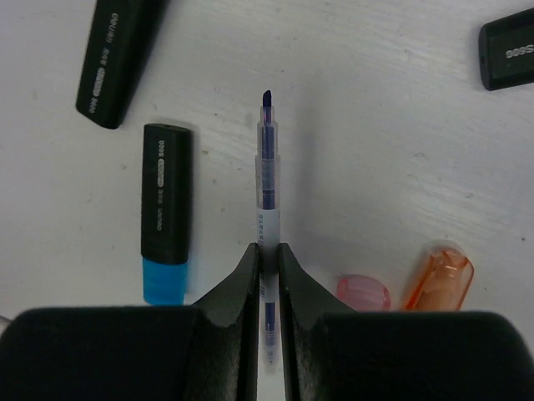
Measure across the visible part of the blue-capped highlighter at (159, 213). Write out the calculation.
True size ≈ 2.5 cm
Endpoints: (142, 213), (190, 215)
Size in pixels = √((190 - 142)² + (215 - 213)²) = 48 px
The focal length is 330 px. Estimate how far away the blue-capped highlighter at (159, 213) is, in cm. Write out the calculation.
Distance = focal length × true size / size in pixels = 330 × 2.5 / 48 = 17.2 cm
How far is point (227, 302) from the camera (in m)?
0.084
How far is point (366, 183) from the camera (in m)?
0.154
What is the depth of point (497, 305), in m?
0.160
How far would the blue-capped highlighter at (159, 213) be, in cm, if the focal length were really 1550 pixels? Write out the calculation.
Distance = focal length × true size / size in pixels = 1550 × 2.5 / 48 = 80.7 cm
